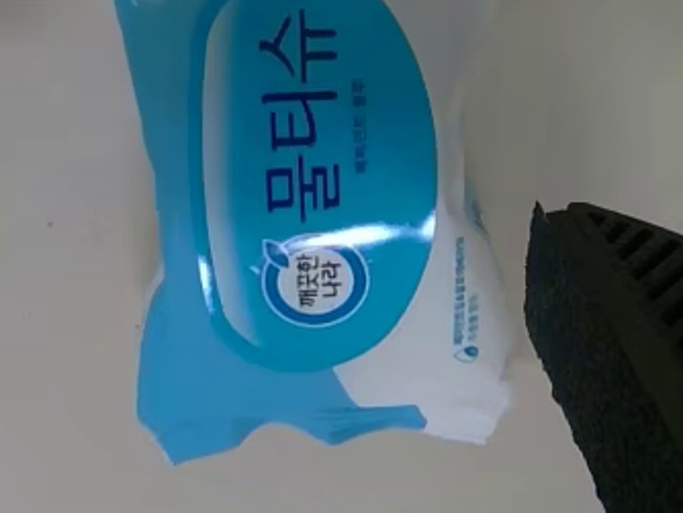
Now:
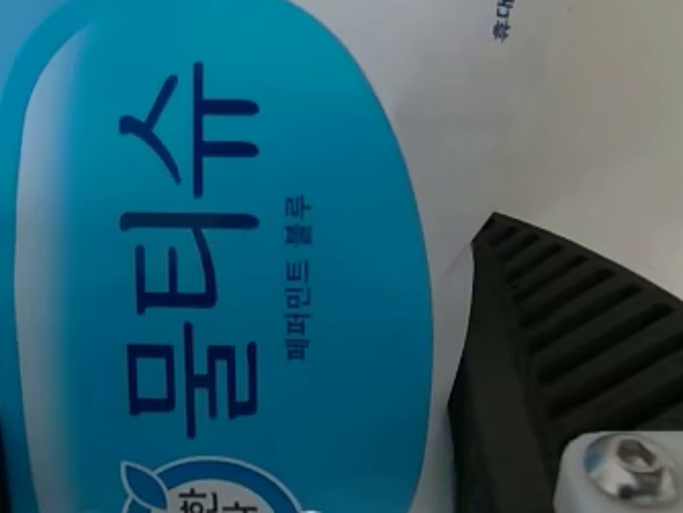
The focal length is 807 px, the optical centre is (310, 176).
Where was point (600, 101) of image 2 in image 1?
[537, 51]
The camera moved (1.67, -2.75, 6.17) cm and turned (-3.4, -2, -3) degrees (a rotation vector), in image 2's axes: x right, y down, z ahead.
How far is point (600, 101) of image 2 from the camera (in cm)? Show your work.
Match in image 1: (537, 51)
Lens distortion: small
With the camera's turn undone = (537, 51) rotated by (3.4, 2, 3) degrees = (578, 13)
Disparity in y = 13 - 101 = -88 px
Pixels from centre = 13 - 176 = -163 px
Depth = (focal length · move down - pixels from centre · move ahead) / disparity = (807 · (-2.75) - (-163) · 6.17) / (-88) = (-2219.25 - (-1005.71)) / (-88) = -1213.54 / (-88) = 13.8 cm
